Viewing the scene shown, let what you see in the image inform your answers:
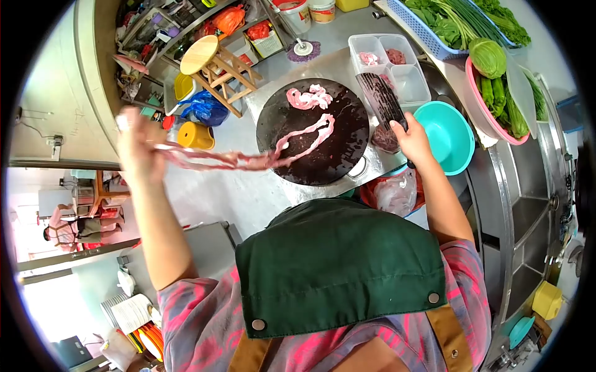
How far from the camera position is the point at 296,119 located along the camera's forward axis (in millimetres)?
563

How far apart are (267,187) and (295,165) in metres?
0.904

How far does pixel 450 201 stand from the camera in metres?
0.279

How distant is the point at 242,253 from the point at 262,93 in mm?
589

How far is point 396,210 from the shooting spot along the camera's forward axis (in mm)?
789

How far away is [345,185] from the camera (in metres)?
0.576

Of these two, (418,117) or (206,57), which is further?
(206,57)

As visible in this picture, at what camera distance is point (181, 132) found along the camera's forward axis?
1341mm

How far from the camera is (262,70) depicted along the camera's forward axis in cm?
139.6

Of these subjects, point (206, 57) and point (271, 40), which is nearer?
point (206, 57)

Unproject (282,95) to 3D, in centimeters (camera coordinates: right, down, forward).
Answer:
(-5.8, -30.3, 56.5)

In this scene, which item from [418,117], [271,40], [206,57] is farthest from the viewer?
[271,40]

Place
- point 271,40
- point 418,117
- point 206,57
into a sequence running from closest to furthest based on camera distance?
point 418,117
point 206,57
point 271,40

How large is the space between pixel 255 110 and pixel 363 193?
598mm

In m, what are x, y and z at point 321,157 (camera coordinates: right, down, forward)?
(0.062, -0.094, 0.548)

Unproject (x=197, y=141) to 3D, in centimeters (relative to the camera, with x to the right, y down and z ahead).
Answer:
(-83.2, -38.4, 134.5)

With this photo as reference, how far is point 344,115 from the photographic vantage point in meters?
0.531

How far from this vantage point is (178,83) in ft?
4.662

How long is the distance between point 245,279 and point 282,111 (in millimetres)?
518

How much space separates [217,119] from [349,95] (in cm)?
124.4

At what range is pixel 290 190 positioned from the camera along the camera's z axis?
141.7 centimetres

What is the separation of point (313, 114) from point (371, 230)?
435 millimetres
